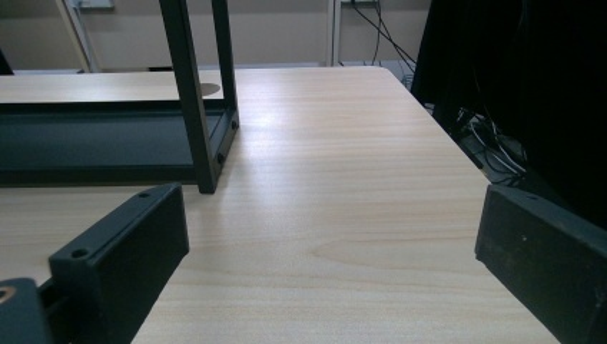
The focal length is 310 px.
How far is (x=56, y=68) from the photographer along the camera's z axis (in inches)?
49.09

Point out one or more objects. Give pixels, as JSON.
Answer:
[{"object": "black rack", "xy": [189, 92]}]

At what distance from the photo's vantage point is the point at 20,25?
1154mm

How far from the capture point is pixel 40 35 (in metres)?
1.17

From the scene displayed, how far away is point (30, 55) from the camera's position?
1210 millimetres

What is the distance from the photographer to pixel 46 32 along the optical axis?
1.17 metres

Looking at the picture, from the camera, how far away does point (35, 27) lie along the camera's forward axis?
116.1 cm
